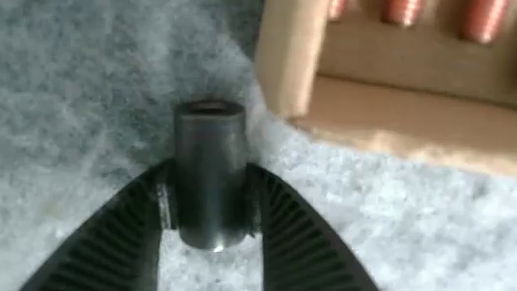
[request] Before I do anything, I need to know how wide the black sleeve is.
[reply] 1.9 centimetres
[request] Need the black sleeve's length.
[reply] 3.5 centimetres
